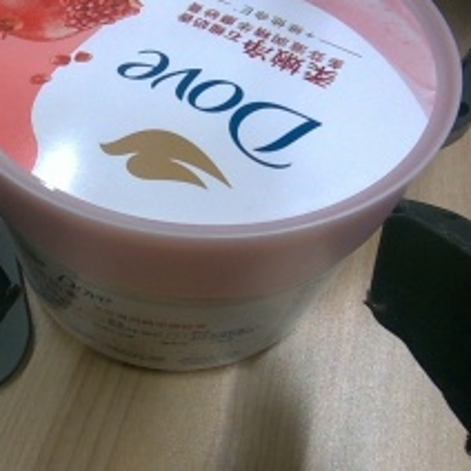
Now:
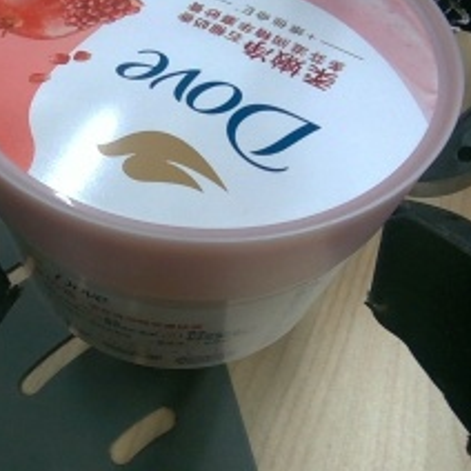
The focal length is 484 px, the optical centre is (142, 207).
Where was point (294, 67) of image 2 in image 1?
moved
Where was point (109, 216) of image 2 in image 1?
moved
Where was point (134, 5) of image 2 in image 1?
moved
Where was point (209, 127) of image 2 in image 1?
moved
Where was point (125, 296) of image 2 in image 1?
on the gripper
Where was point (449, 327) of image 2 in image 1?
on the gripper
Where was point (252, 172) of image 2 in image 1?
moved
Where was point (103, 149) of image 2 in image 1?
moved
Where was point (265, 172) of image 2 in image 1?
moved
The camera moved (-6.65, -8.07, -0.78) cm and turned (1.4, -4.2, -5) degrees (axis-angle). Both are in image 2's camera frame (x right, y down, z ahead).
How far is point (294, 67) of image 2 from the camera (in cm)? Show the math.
Same point in image 1: it moved, so can't triangulate
Depth ≈ 7.3 cm
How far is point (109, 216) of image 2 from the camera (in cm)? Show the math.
Same point in image 1: it moved, so can't triangulate
Depth ≈ 5.9 cm
